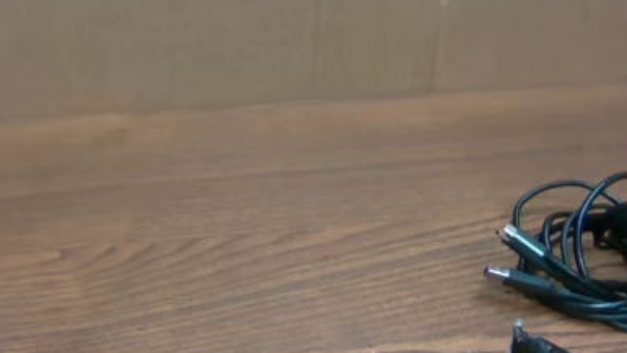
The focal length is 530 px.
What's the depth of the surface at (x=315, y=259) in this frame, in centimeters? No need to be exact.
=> About 38 cm
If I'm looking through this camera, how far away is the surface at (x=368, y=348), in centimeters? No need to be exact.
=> About 32 cm
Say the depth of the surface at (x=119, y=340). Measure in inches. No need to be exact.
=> About 12 in
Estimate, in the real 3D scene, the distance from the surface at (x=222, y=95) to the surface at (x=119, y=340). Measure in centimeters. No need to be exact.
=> About 37 cm
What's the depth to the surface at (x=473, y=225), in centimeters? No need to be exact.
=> About 43 cm
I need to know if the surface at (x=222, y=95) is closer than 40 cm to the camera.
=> No
